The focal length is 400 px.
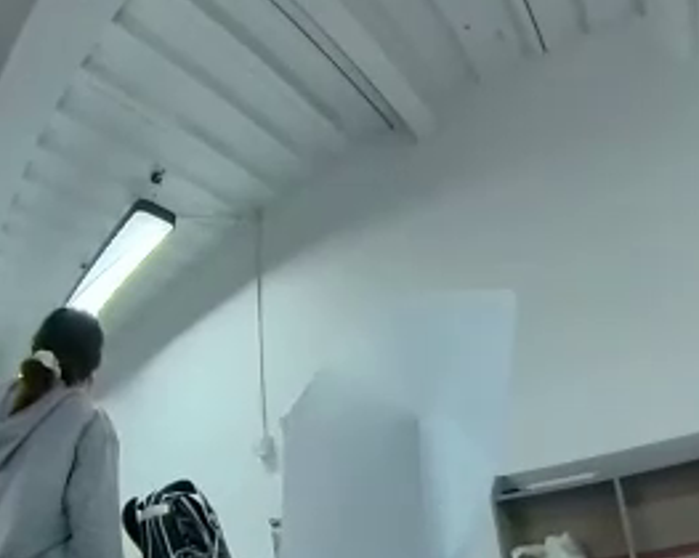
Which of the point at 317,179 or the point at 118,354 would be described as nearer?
the point at 317,179

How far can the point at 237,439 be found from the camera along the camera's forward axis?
1.772 m

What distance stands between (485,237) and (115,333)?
3.073m

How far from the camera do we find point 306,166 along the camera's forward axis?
211.6 centimetres

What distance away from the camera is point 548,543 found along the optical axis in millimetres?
689

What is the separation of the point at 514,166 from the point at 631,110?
0.443 metres

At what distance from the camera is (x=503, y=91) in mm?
1548

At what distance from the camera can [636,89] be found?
1.184 meters

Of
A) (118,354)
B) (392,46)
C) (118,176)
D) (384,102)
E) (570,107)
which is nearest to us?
(570,107)

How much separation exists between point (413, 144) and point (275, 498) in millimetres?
1561

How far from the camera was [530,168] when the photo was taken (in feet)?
4.307

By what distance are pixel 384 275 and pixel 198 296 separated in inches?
54.63

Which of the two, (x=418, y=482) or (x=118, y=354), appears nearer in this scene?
(x=418, y=482)

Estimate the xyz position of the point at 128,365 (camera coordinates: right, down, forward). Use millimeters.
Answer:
(-1666, 550, 2941)

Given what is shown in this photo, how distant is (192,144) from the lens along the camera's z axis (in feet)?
6.398

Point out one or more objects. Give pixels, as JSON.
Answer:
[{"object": "grey hoodie", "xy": [35, 471]}]

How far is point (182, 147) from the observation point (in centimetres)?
195.1

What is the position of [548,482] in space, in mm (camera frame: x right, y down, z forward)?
(478, 481, 803)
